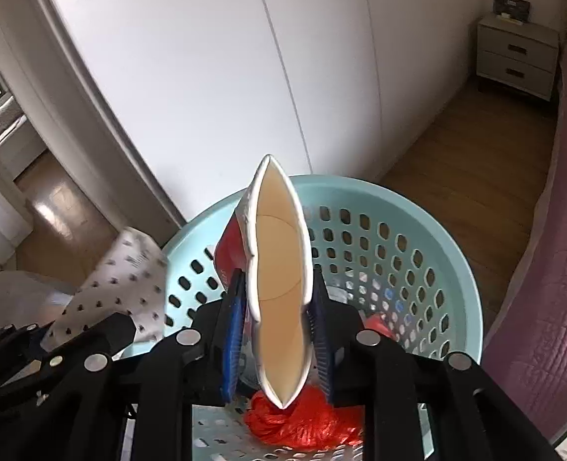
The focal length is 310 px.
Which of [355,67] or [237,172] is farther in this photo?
[355,67]

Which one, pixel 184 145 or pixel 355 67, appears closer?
pixel 184 145

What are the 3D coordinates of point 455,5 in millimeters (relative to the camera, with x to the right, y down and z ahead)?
(825, -1035, 975)

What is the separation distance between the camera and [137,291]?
163 millimetres

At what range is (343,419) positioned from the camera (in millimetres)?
248

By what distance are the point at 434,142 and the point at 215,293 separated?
4.179ft

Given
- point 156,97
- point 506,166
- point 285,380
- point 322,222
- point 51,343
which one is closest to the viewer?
point 285,380

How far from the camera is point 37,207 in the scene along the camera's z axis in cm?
198.7

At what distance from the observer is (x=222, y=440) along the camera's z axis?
20.9 cm

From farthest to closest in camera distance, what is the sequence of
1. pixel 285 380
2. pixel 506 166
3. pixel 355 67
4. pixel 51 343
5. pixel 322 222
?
pixel 506 166 > pixel 355 67 > pixel 322 222 > pixel 51 343 > pixel 285 380

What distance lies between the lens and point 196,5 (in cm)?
39.3

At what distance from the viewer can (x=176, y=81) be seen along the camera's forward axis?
444 mm

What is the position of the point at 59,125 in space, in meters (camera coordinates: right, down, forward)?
(-0.736, -0.329, 0.762)

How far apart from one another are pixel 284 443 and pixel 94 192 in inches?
41.85

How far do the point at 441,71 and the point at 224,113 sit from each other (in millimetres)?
1137

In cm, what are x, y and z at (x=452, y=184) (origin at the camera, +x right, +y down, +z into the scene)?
(66.8, -17.1, 107.3)

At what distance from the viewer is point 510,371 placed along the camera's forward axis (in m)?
0.284

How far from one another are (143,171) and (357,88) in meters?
0.625

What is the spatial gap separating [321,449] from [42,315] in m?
0.300

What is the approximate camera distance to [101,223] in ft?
5.151

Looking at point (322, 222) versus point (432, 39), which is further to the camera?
point (432, 39)

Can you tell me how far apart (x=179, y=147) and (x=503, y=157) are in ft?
4.272

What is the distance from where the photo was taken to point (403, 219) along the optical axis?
0.769 feet
